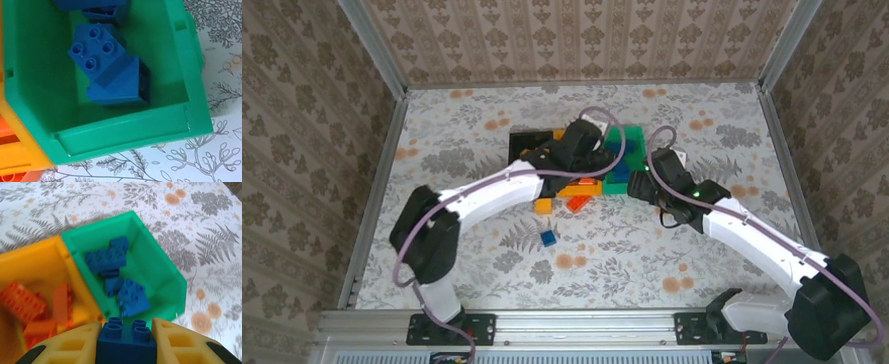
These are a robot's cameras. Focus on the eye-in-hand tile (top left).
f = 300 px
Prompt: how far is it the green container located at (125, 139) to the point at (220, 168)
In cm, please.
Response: 7.5

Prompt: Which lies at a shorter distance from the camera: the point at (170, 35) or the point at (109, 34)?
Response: point at (109, 34)

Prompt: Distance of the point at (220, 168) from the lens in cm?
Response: 20.9

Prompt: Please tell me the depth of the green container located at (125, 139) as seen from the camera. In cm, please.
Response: 20.4

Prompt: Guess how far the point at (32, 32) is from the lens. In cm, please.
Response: 22.2

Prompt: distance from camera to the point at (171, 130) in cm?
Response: 19.5

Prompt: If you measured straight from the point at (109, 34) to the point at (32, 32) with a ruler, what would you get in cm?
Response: 5.6

